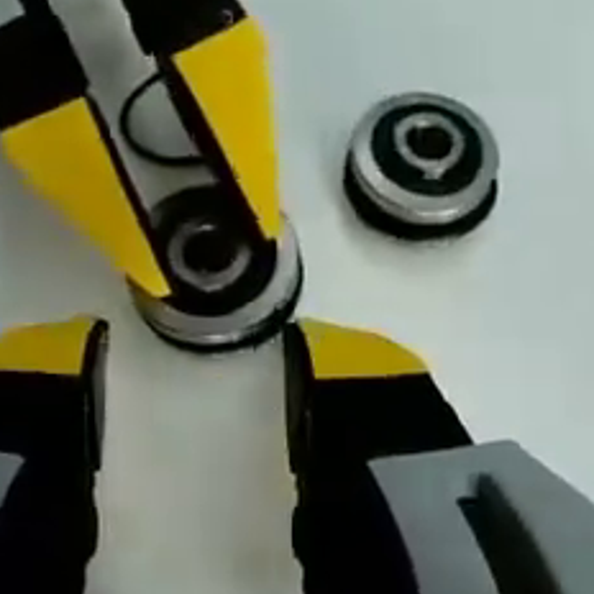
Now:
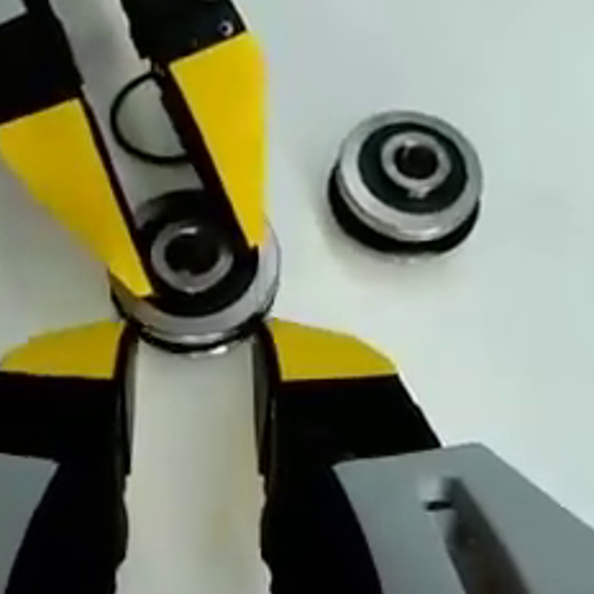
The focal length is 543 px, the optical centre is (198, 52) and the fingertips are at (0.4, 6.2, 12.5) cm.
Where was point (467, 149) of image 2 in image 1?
[480, 127]
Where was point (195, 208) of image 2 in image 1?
[210, 205]
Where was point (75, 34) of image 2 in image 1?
[79, 38]
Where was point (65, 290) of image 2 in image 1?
[82, 297]
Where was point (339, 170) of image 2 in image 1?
[353, 156]
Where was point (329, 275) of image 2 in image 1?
[348, 265]
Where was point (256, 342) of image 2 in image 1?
[283, 340]
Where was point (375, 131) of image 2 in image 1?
[386, 114]
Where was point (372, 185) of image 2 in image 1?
[387, 169]
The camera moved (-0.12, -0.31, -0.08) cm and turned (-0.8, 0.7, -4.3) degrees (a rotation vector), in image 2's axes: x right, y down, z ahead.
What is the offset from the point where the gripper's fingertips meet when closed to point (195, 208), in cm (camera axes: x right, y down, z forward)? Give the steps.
In image 1: (210, 205)
Lens distortion: too large to triangulate
Depth by eye ≈ 13.1 cm
Right of the camera = (x - centre x) × depth / focal length = (195 - 198) × 13.1 / 543 = -0.1 cm
Down from the camera = (y - centre y) × depth / focal length = (208 - 52) × 13.1 / 543 = 3.8 cm
Offset = (right, down, depth) - fingertips = (-0.1, 3.8, 13.1) - (0.4, 6.2, 12.5) = (-0.5, -2.4, 0.6) cm
Is that point where the fingertips would close? no
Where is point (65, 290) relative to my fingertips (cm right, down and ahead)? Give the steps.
In image 1: (82, 297)
Lens distortion: too large to triangulate
Depth by eye ≈ 13.5 cm
Right of the camera ≈ -3.6 cm
Down from the camera ≈ 6.5 cm
Offset = (right, down, depth) - fingertips = (-3.6, 6.5, 13.5) - (0.4, 6.2, 12.5) = (-4.0, 0.3, 1.0) cm
Is that point where the fingertips would close? maybe
